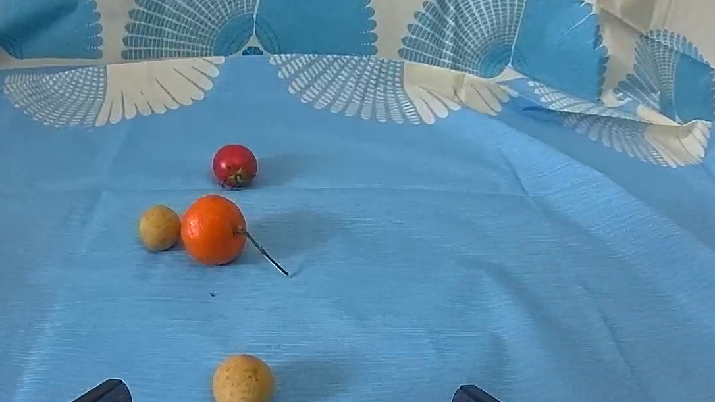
How wide is the red fruit at (234, 166), for grasping purposes?
[a] 1 centimeter
[b] 3 centimeters
[b] 3 centimeters
Give the depth of the tan fruit at (160, 226) relative to the camera.
[a] 8 centimeters
[b] 49 centimeters
[c] 27 centimeters
[d] 15 centimeters
[c] 27 centimeters
What is the distance between the camera and the red fruit at (234, 166)?
[a] 15 centimeters
[b] 32 centimeters
[c] 69 centimeters
[b] 32 centimeters
Estimate the distance between the camera and the orange fruit at (214, 229).
[a] 26 centimeters
[b] 13 centimeters
[a] 26 centimeters
